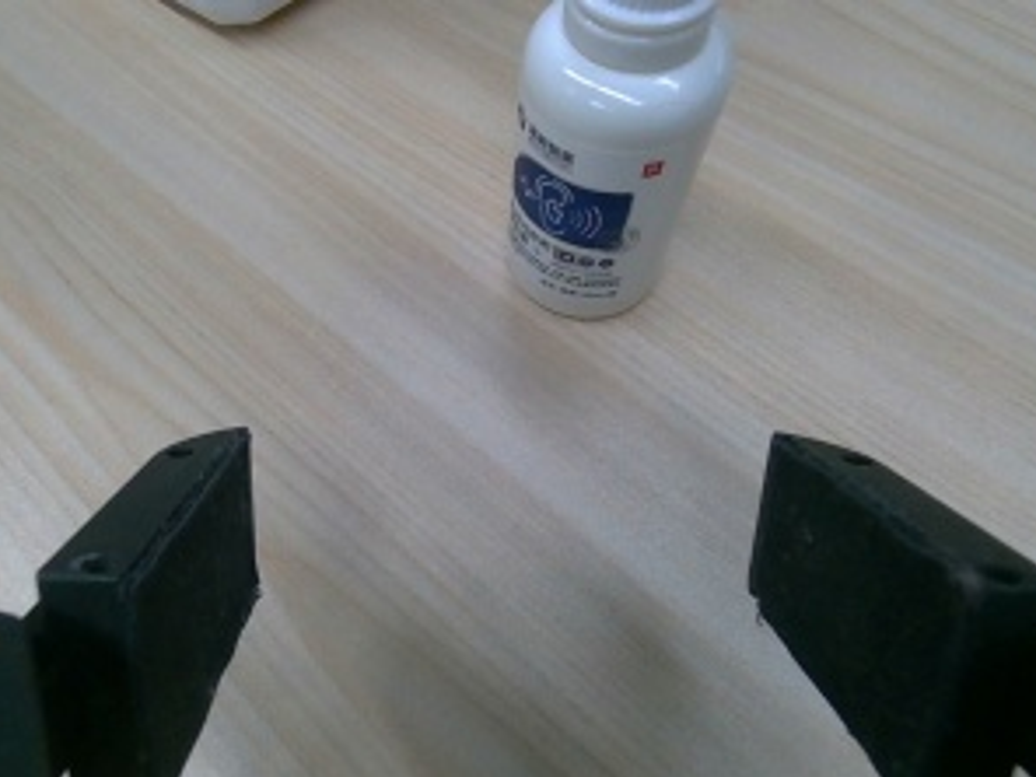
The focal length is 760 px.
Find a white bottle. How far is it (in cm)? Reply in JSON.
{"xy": [624, 89], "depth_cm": 10.3}
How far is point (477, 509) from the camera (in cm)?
13.2
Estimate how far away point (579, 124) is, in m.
0.107
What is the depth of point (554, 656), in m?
0.122
